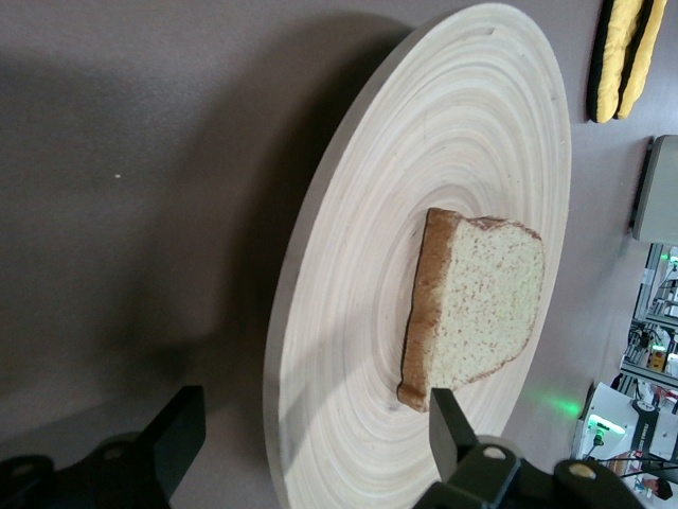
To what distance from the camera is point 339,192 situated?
0.442ft

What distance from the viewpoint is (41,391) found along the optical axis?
119 millimetres

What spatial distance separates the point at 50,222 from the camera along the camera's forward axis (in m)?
0.112

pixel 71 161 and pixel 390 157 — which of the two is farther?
pixel 390 157

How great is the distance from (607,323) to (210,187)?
118.9 cm

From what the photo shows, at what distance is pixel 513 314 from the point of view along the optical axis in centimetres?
29.9

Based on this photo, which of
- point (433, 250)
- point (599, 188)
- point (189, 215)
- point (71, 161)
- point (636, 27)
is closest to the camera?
point (71, 161)

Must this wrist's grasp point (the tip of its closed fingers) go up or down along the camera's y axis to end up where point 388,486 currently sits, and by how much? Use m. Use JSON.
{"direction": "down", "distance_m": 0.070}

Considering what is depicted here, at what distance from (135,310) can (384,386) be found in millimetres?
146

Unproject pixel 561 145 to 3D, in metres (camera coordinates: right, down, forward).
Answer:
(0.159, -0.082, 0.295)

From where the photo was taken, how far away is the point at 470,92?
0.680 feet

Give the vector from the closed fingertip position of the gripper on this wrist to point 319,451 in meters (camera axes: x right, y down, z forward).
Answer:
(0.001, 0.019, 0.010)

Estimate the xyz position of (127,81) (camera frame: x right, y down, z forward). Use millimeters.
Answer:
(-63, -52, 119)

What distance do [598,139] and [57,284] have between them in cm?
64.3

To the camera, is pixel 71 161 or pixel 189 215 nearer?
pixel 71 161

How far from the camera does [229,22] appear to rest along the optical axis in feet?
0.453

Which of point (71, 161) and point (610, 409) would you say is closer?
point (71, 161)

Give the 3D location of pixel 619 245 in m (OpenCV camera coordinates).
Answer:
(0.620, -0.030, 0.912)

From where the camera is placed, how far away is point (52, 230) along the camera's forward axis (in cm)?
11.3

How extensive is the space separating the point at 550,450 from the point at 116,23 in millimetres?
949

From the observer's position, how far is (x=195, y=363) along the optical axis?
0.515 ft

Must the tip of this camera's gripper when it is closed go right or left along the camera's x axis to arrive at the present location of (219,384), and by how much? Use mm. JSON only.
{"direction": "left", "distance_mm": 40}

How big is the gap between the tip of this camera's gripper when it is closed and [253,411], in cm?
3.8

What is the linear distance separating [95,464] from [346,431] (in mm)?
122

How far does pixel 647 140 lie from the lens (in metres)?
0.909

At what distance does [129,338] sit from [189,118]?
76mm

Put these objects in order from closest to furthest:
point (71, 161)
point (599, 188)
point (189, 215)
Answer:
point (71, 161) → point (189, 215) → point (599, 188)
